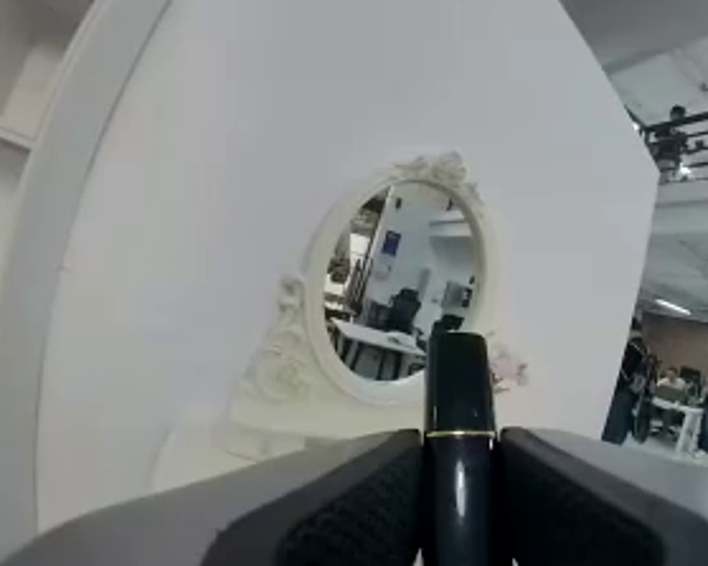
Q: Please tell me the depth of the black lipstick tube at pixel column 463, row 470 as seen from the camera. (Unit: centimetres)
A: Approximately 10.4 cm
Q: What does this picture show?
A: It shows a wrist or hand-held camera's view of a gripper holding a dark, glossy tube near a white vanity mirror, with people and desks in the background at the right.
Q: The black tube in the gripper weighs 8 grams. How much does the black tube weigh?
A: 8 grams
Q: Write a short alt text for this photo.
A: A gripper holds a shiny black tube with a gold band in front of an ornate oval mirror.
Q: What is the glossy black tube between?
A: The black tube is between the two dark pads of the gripper.
